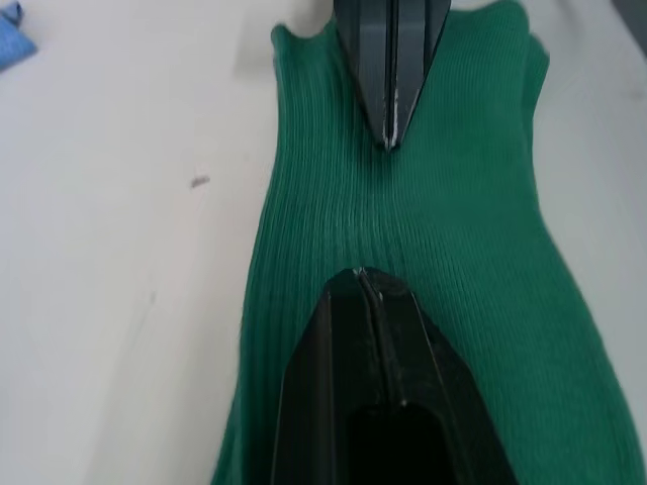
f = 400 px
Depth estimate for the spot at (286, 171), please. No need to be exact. 12 cm
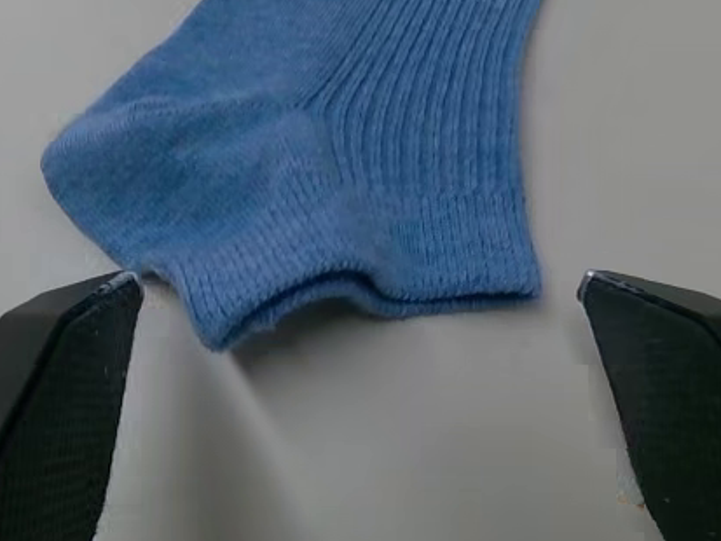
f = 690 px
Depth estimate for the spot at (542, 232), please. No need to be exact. 13 cm
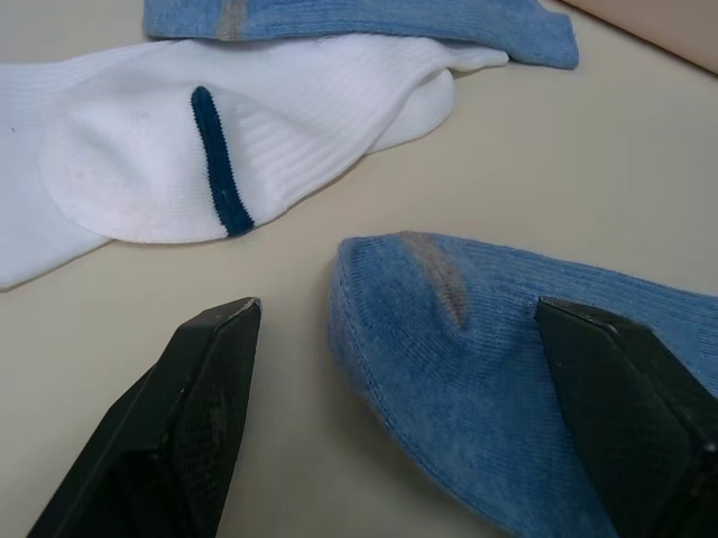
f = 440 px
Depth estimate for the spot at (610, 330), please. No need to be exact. 7 cm
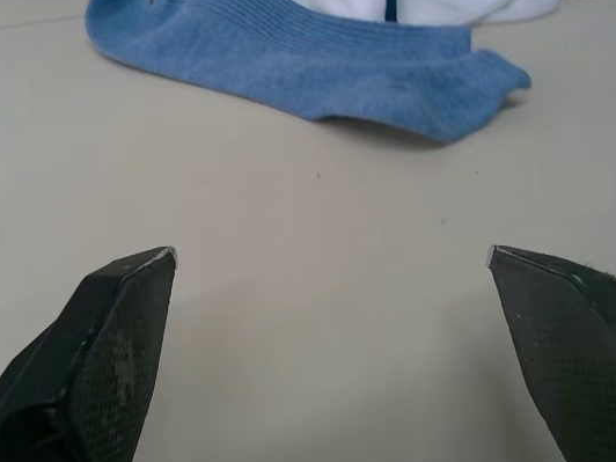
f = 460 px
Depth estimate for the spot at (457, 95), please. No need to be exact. 17 cm
